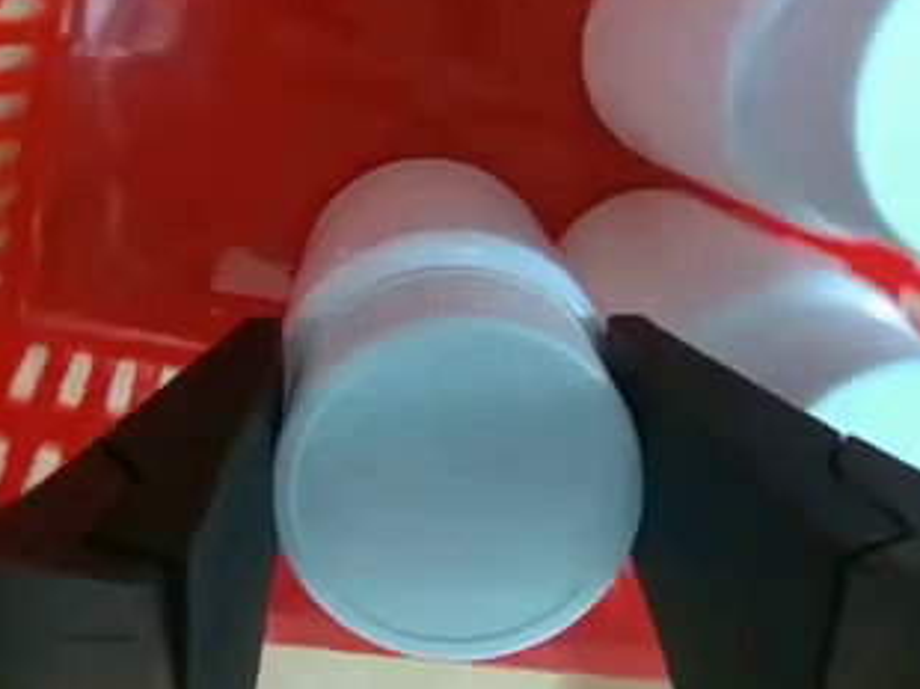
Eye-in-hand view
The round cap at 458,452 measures 3.3 cm across.
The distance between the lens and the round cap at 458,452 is 8.6 cm.
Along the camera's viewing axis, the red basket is 15.0 cm out.
